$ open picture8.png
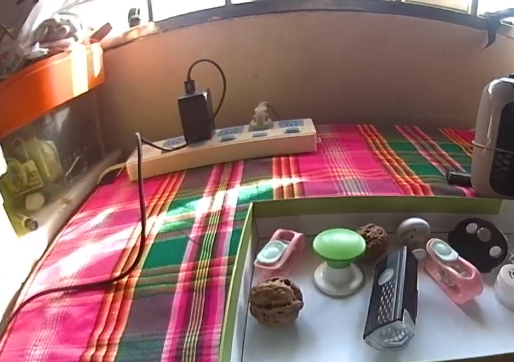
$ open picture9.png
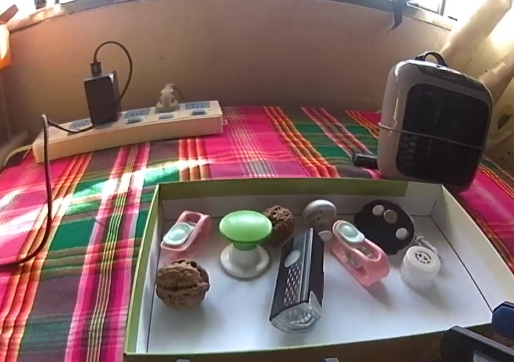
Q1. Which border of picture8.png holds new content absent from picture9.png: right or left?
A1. left

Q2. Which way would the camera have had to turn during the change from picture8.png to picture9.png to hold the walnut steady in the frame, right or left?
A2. left

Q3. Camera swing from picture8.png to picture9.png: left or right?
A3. right

